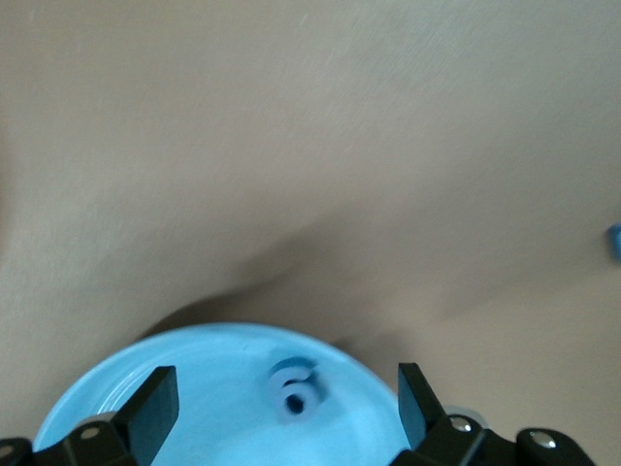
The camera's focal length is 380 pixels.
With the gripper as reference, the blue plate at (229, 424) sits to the left.
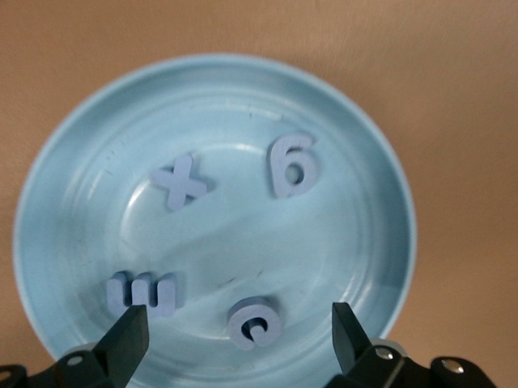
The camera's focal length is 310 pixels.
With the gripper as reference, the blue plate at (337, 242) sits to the right.
